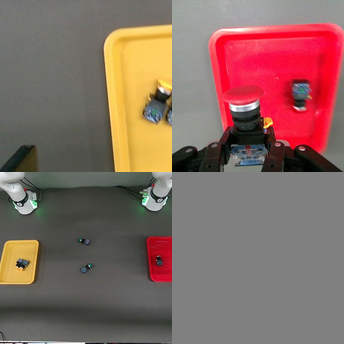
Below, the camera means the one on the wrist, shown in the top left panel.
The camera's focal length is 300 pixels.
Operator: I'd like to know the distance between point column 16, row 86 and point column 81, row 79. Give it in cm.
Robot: 13.1cm
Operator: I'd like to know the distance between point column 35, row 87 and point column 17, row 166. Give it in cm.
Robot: 48.0cm
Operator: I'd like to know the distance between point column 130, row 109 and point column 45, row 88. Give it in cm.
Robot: 17.3cm
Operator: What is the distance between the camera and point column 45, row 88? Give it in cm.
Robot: 61.0cm
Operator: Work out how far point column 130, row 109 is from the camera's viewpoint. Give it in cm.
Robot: 57.3cm
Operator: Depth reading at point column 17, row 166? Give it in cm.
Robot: 14.1cm
